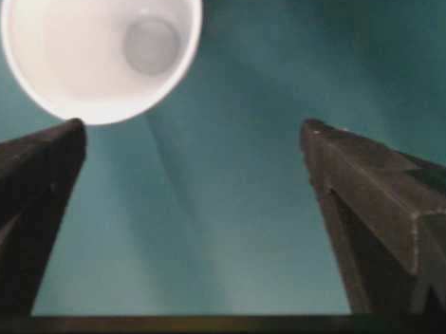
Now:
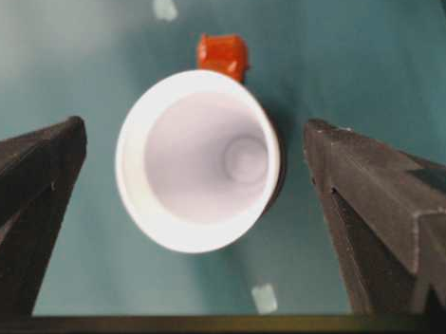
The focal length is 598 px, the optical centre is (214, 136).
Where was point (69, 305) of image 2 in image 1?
out of view
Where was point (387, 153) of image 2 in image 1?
on the gripper
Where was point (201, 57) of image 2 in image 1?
out of view
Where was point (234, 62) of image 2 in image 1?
out of view
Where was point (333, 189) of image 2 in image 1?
on the gripper
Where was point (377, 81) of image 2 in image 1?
out of view
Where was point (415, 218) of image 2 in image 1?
on the gripper
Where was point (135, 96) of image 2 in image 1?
out of view
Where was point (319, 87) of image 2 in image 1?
out of view
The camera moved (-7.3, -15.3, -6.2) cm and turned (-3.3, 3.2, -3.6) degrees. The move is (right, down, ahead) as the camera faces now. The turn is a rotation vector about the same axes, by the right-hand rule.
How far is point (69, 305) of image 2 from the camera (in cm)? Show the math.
In image 1: out of view, so can't triangulate
Depth by eye ≈ 37.0 cm
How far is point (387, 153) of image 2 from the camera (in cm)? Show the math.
In image 1: it moves with the camera, so can't triangulate
Depth by eye ≈ 9.2 cm
